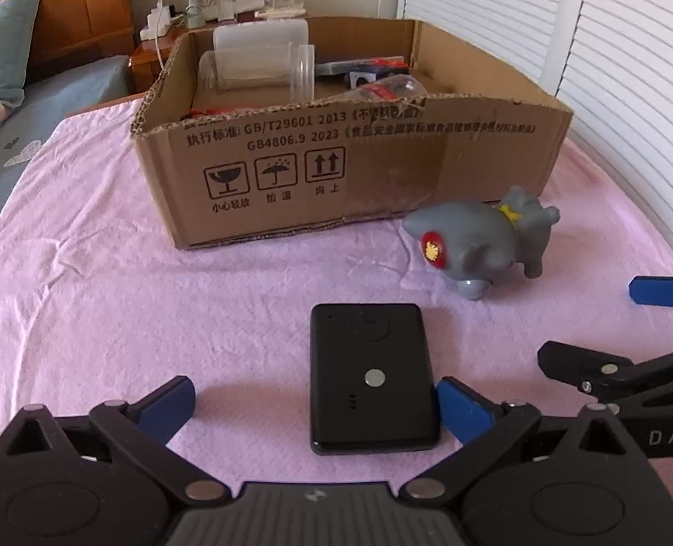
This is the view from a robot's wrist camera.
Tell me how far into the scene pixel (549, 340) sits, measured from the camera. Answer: 17.0 cm
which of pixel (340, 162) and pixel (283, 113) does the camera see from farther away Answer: Pixel (340, 162)
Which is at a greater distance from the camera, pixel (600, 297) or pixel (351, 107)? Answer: Pixel (600, 297)
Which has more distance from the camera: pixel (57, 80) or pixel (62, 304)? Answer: Pixel (57, 80)
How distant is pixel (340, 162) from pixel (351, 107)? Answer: 3.0 cm
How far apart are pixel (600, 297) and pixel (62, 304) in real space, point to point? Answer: 31.8 cm
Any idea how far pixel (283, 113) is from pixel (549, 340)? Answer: 16.9 cm
